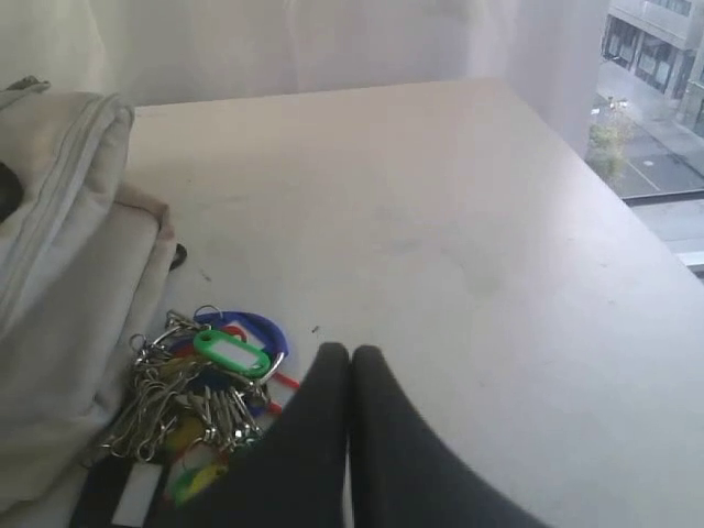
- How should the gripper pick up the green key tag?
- Grip the tag by its plastic body and lift slowly, since it may be tangled with the metal clips around it.
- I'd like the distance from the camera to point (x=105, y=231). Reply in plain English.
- In this image, the depth of point (x=105, y=231) is roughly 15.1 in.
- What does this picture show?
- A dark gripper is over a pale table that holds a light fabric bag and a jumble of metal clips and colourful key tags.
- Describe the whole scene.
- A pale table stands by a window, with a light-coloured fabric bag on its left side. Next to the bag is a pile of metal clips and colourful plastic tags, while most of the table is empty. Dark gripper fingers reach in from the bottom, and a street and building can be seen outside at the upper right.
